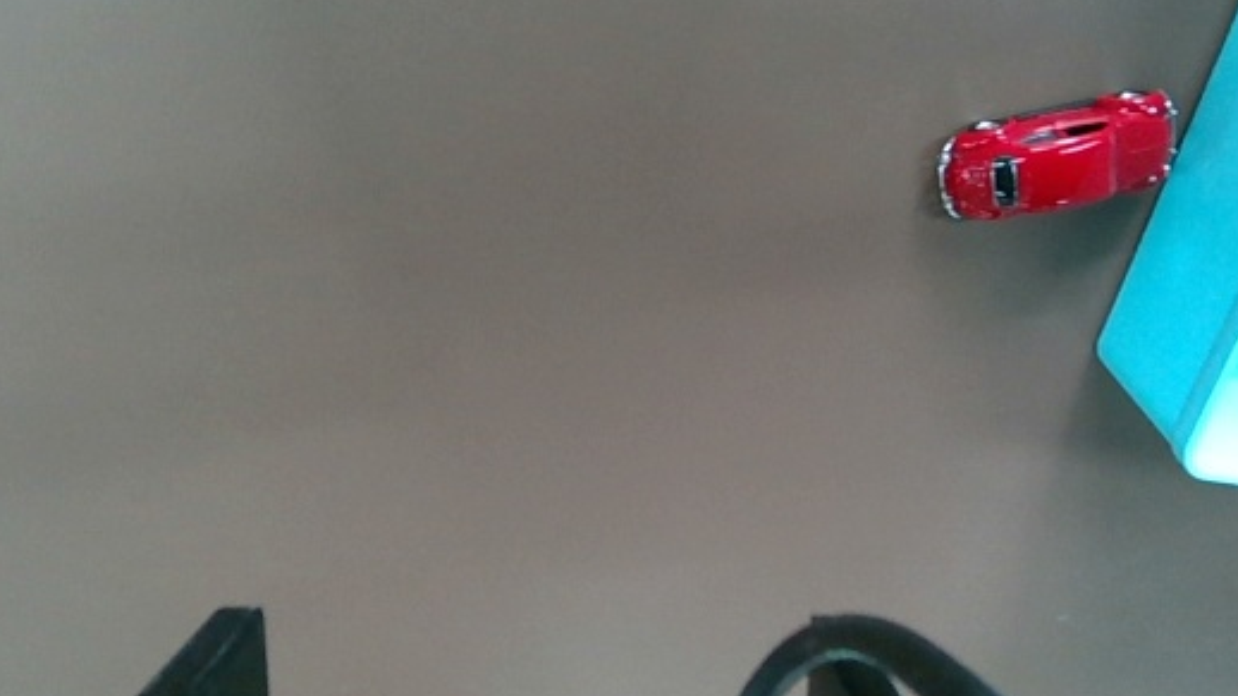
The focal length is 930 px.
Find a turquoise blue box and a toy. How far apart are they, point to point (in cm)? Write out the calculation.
Turquoise blue box: at (1234, 333), depth ≈ 36.2 cm
Toy: at (1081, 154), depth ≈ 38.8 cm
Gap across the image ≈ 8.8 cm
Depth gap = 38.8 - 36.2 = 2.6 cm
Distance = sqrt(gap across the image^2 + depth gap^2) = sqrt(8.8^2 + 2.6^2) = 9.2 cm
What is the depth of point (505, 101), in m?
0.400
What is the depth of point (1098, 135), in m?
0.388
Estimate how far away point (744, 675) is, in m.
0.521
